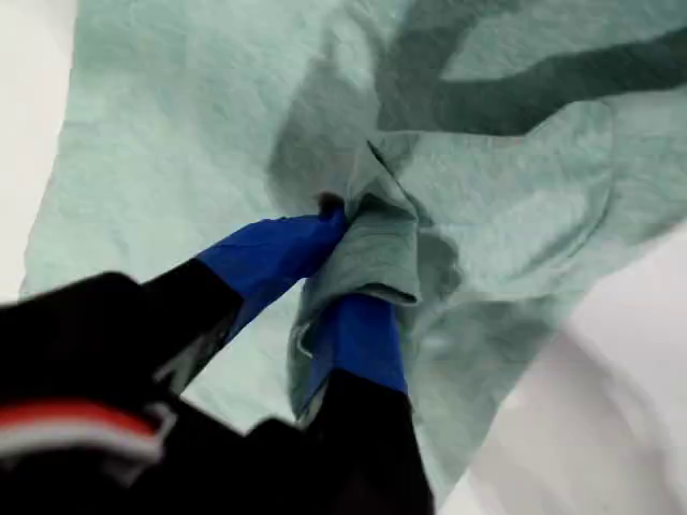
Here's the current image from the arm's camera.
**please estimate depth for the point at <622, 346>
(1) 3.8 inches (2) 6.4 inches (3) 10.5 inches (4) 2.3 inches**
2

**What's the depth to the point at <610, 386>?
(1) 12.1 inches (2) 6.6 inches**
2

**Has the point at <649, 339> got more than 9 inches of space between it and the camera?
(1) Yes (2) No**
2

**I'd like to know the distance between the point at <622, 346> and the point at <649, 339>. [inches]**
0.3 inches

